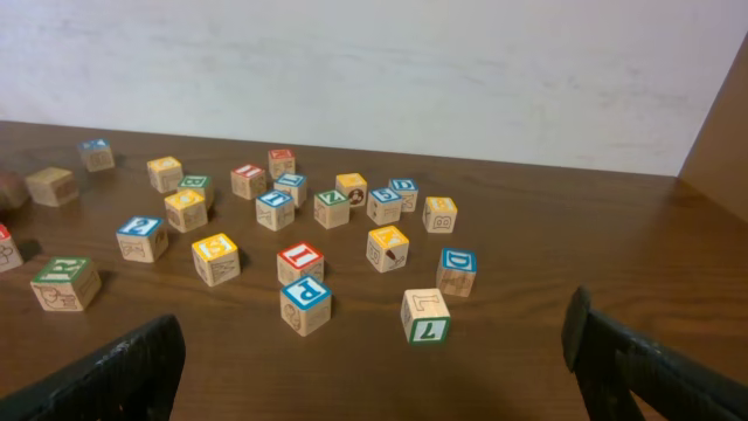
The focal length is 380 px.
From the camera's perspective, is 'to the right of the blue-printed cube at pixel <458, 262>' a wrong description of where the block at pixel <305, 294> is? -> Yes
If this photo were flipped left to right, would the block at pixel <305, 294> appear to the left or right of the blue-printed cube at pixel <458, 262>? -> Right
